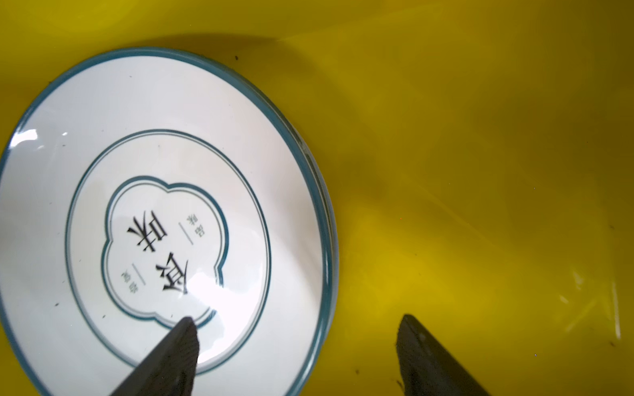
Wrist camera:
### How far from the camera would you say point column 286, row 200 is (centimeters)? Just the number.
13.2

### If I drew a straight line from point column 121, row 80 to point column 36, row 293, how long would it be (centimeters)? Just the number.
13.4

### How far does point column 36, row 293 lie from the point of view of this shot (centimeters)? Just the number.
15.4

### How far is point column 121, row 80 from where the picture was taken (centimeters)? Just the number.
12.8

